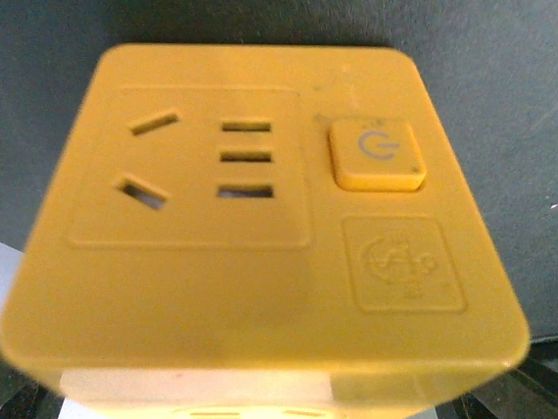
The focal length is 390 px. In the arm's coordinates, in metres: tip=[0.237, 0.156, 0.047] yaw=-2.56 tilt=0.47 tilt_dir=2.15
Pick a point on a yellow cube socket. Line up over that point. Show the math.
Yellow cube socket: pixel (261, 254)
Spot straight below the gripper: (252, 194)
Error right in the picture ≈ 0.002 m
Error up in the picture ≈ 0.052 m, ignoring height (the point only appears below the landing spot because of the viewpoint)
Picture right, in the arm's axes = (cos(yaw), sin(yaw)) = (cos(-2.56), sin(-2.56)) = (-0.836, -0.549)
Picture up, in the arm's axes = (-sin(yaw), cos(yaw)) = (0.549, -0.836)
Move = error right × picture right + error up × picture up = 0.002 × (-0.836, -0.549) + 0.052 × (0.549, -0.836) = (0.027, -0.045) m
New position = tip + move = (0.237, 0.156) + (0.027, -0.045) = (0.264, 0.111) m
Distance to move = √(0.027² + (-0.045)²) = 0.052 m
Already lined up (within 0.02 m)? 0.052 ≥ 0.02, so no
